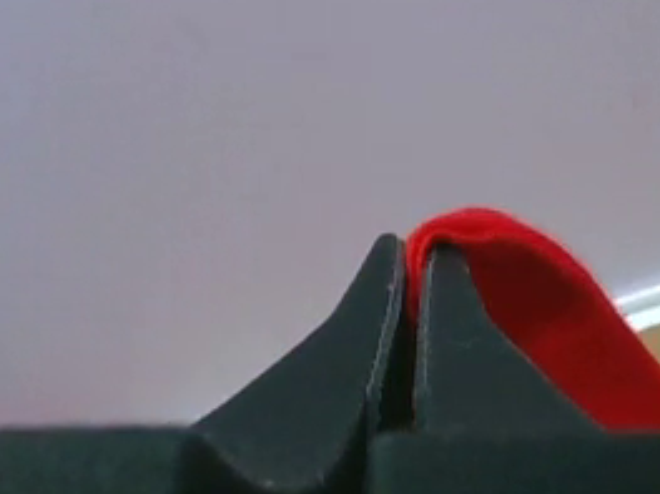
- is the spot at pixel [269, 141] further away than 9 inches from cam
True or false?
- True
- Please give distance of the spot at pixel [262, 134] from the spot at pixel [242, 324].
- About 7.5 inches
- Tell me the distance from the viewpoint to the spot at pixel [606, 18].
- About 17.3 inches
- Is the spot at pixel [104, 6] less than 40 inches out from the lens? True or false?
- True
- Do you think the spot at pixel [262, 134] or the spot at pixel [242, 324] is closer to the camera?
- The spot at pixel [262, 134]
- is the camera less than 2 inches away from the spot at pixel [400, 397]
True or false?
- False
